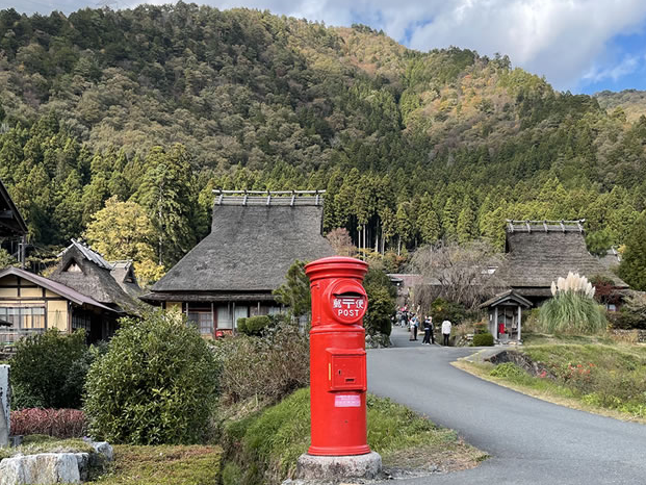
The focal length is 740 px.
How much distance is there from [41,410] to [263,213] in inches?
1012

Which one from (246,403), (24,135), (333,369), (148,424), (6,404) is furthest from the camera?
(24,135)

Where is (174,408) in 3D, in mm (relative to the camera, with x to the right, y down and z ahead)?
(-2389, 2669, 11950)

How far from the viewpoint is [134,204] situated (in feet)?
192

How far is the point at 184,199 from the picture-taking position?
204 ft

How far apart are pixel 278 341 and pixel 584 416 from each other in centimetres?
724

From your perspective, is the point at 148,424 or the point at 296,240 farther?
the point at 296,240

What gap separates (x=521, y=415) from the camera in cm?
1322

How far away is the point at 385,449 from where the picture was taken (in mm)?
10101

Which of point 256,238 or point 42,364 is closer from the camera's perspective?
point 42,364

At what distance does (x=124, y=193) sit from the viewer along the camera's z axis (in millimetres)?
69852

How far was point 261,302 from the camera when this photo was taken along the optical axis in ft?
117

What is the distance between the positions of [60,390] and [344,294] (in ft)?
41.2

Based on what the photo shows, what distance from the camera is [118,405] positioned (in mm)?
12037

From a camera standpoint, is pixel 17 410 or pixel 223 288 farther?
pixel 223 288

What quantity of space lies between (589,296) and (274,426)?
20.8m

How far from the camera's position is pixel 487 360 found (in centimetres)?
2470

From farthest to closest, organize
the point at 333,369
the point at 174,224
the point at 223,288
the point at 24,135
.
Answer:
1. the point at 24,135
2. the point at 174,224
3. the point at 223,288
4. the point at 333,369

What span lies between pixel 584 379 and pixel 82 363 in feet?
45.3

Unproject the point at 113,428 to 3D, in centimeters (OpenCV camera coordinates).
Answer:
(-333, 296, 1189)

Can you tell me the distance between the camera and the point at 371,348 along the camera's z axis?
31970 mm

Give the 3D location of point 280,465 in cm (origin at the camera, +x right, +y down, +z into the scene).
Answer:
(-65, 340, 1127)

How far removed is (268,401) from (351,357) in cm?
844
